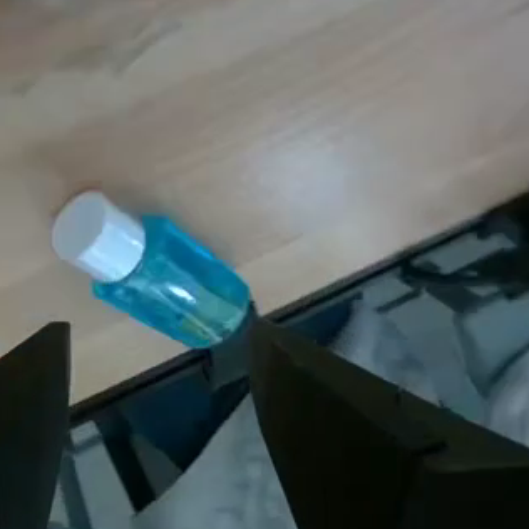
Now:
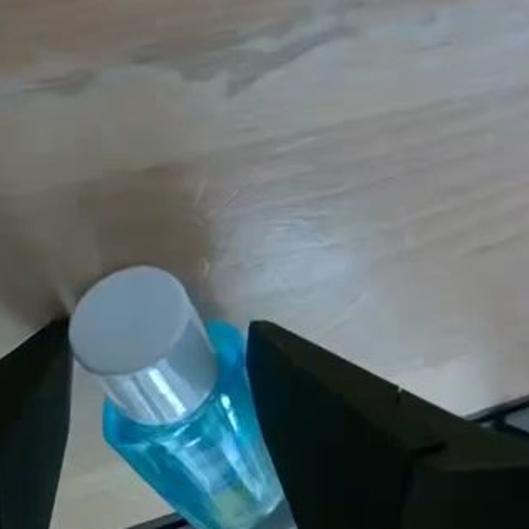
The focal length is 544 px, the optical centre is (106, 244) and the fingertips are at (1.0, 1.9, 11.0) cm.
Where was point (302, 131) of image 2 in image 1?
[169, 87]
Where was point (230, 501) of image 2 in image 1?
[194, 323]
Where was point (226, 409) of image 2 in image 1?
[164, 261]
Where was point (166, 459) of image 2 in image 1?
[139, 297]
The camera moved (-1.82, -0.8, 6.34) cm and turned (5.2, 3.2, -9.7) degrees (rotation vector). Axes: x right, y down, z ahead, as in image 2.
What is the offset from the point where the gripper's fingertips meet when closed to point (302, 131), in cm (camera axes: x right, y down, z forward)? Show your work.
In image 1: (169, 87)
Lens distortion: small
Without the rotation = (169, 87) rotated by (-5.2, -3.2, 9.7) degrees = (158, 150)
Parallax in x = 158 - 302 = -144 px
Pixels from centre = 158 - 106 = 52 px
Depth = (focal length * move right - pixels from centre * move ahead) / parallax = (544 * (-1.82) - 52 * 6.34) / (-144) = (-990.08 - 329.68) / (-144) = -1319.76 / (-144) = 9.2 cm
Right of the camera = (x - centre x) * depth / focal length = (302 - 106) * 9.2 / 544 = 3.3 cm
Down from the camera = (y - centre y) * depth / focal length = (131 - 244) * 9.2 / 544 = -1.9 cm
Offset = (right, down, depth) - fingertips = (3.3, -1.9, 9.2) - (1.0, 1.9, 11.0) = (2.3, -3.8, -1.8) cm
Between the fingers? no
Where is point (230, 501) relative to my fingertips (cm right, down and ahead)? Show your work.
In image 1: (194, 323)
Lens distortion: small
Without the rotation = (194, 323) rotated by (-5.2, -3.2, 9.7) degrees = (146, 385)
Parallax in y = 385 - 501 = -116 px
Pixels from centre = 385 - 244 = 141 px
Depth = (focal length * move down - pixels from centre * move ahead) / parallax = (544 * (-0.8) - 141 * 6.34) / (-116) = (-435.2 - 893.94) / (-116) = -1329.14 / (-116) = 11.5 cm
Right of the camera = (x - centre x) * depth / focal length = (230 - 106) * 11.5 / 544 = 2.6 cm
Down from the camera = (y - centre y) * depth / focal length = (501 - 244) * 11.5 / 544 = 5.4 cm
Offset = (right, down, depth) - fingertips = (2.6, 5.4, 11.5) - (1.0, 1.9, 11.0) = (1.6, 3.5, 0.5) cm
Between the fingers? no
